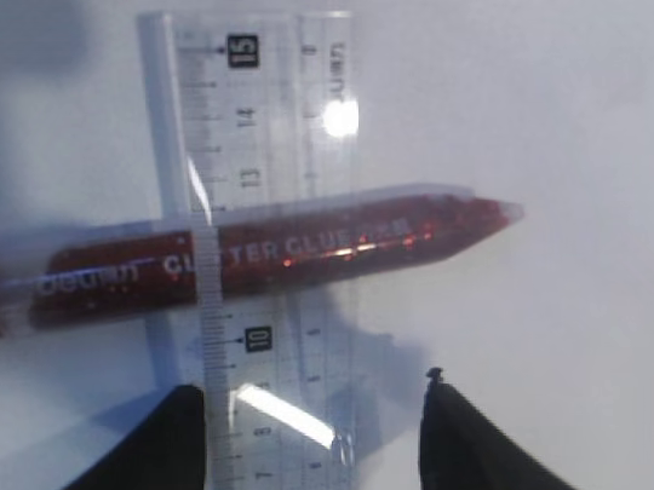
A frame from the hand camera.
Gripper vs the red glitter glue pen at pixel (280,248) in the camera picture: move up or move down to point straight at it?
up
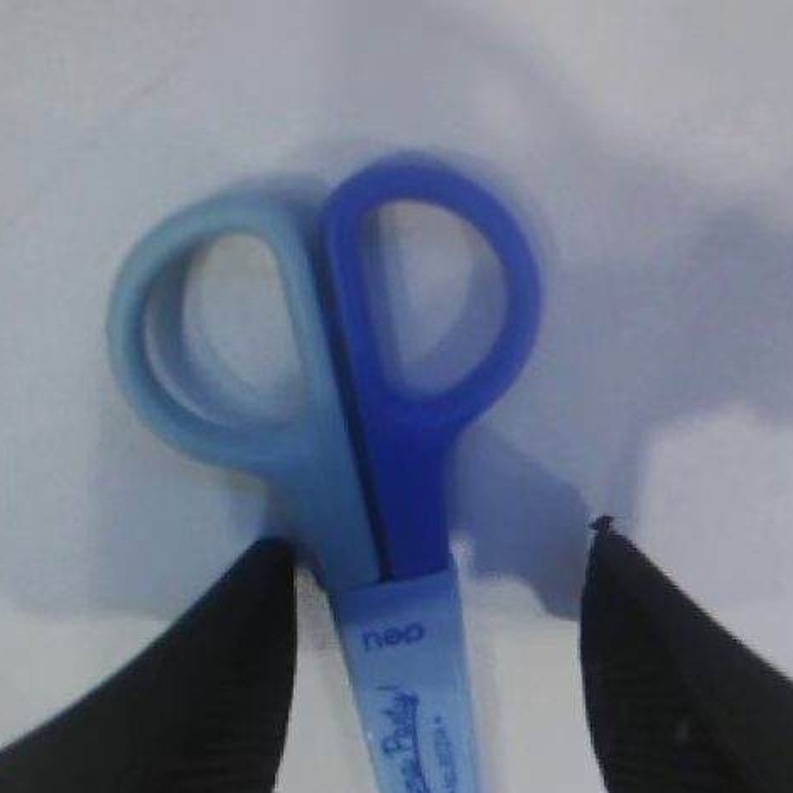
Gripper vs the blue scissors at pixel (373,458) in the camera picture: move up or move down to point straight at it?
up
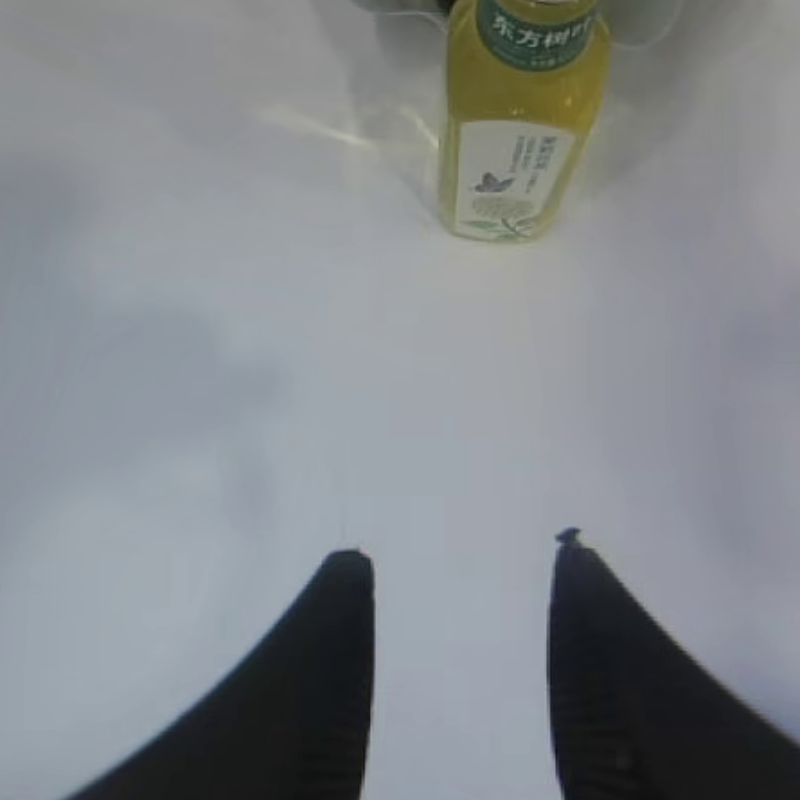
Gripper vs the bottle at pixel (524,112) in the camera picture: move up or move down to point straight at it?
up
